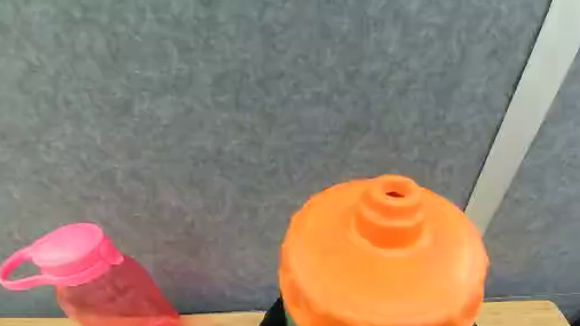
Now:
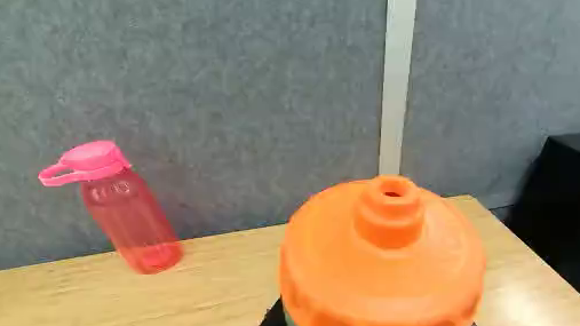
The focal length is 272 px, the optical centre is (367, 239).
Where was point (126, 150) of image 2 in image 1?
[128, 219]
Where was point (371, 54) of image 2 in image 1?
[476, 135]
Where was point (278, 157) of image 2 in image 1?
hidden
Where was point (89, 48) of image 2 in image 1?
[80, 97]
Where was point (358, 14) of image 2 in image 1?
[474, 83]
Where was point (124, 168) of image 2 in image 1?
[110, 270]
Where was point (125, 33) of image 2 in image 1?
[130, 82]
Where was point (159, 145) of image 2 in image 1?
[171, 216]
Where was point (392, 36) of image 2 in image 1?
[515, 115]
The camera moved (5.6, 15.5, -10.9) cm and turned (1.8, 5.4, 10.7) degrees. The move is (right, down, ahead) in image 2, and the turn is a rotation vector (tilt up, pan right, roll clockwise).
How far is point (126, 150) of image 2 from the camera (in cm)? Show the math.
Same point in image 1: (128, 219)
Lens distortion: small
Corrected for the turn = (128, 219) rotated by (-1.8, -5.4, -10.7) degrees = (80, 278)
Disparity in y = 278 - 150 = 128 px
Pixels from centre = 278 - 239 = 39 px
Depth = (focal length * move down - pixels from centre * move ahead) / disparity = (272 * 15.5 - 39 * (-10.9)) / 128 = (4216 - (-425.1)) / 128 = 4641.1 / 128 = 36.3 cm
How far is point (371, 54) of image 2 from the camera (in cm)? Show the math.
Same point in image 1: (476, 135)
Lens distortion: small
Corrected for the turn = (476, 135) rotated by (-1.8, -5.4, -10.7) degrees = (427, 132)
Disparity in y = 132 - 54 = 78 px
Pixels from centre = 132 - 239 = -107 px
Depth = (focal length * move down - pixels from centre * move ahead) / disparity = (272 * 15.5 - (-107) * (-10.9)) / 78 = (4216 - 1166.3) / 78 = 3049.7 / 78 = 39.1 cm
